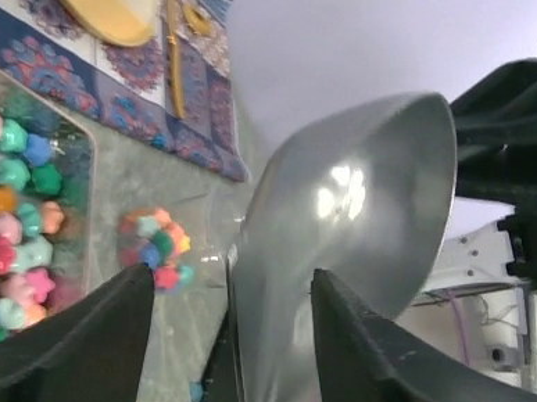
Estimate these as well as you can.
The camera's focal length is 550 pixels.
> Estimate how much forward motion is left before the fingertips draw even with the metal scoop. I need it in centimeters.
4.7 centimeters
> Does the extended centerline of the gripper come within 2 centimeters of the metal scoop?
no
